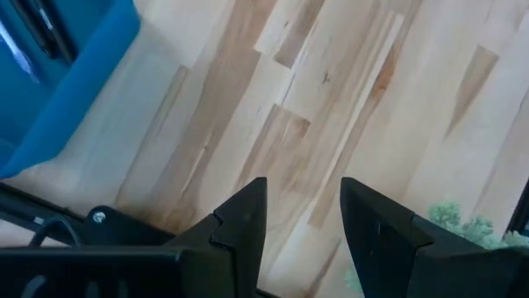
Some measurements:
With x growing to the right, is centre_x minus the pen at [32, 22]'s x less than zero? No
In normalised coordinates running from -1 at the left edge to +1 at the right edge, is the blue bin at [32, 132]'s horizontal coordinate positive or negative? Negative
